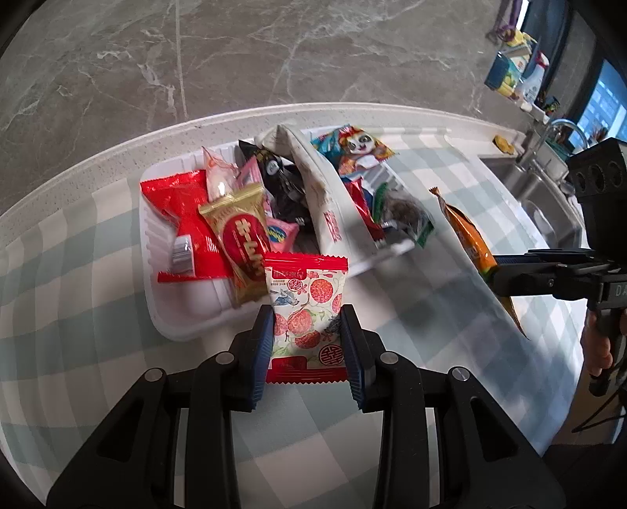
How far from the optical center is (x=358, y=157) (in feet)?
0.798

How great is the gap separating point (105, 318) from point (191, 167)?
0.184 m

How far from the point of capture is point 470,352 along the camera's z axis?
0.617 feet

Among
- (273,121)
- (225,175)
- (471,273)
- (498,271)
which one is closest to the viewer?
(498,271)

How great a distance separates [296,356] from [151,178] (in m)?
0.235

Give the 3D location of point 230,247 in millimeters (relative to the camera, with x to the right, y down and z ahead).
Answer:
(-53, -2, 165)

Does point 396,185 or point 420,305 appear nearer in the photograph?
point 420,305

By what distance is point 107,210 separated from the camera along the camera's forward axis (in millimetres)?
214

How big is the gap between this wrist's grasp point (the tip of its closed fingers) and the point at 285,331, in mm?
19

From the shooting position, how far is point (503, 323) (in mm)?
209

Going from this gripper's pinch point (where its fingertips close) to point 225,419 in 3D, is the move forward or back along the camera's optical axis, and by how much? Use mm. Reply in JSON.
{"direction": "back", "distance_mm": 76}

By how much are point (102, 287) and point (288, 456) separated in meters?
0.220

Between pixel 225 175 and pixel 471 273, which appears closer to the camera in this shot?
pixel 225 175

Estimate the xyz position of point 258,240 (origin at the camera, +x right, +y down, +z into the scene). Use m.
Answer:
(-0.033, -0.008, 0.169)

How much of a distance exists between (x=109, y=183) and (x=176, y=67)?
6.13 inches

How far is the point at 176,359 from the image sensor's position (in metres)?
0.155

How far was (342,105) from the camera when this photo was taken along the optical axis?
0.296 m

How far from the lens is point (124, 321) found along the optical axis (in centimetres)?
16.0

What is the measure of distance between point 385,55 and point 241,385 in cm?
39.1

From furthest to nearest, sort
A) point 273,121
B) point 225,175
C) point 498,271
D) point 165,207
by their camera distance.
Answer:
point 273,121
point 225,175
point 165,207
point 498,271

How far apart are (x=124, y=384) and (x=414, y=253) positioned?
0.305 m

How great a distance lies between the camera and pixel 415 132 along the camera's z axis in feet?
1.272

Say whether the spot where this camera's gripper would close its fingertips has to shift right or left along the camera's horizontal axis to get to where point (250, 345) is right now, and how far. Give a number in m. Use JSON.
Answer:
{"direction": "left", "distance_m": 0.022}

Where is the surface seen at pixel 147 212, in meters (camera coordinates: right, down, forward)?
(-0.151, -0.037, 0.194)

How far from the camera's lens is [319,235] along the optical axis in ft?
0.599

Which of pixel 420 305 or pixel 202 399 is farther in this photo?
pixel 420 305

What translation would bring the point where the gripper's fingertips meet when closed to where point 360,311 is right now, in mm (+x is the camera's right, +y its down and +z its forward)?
(47, 17, 69)
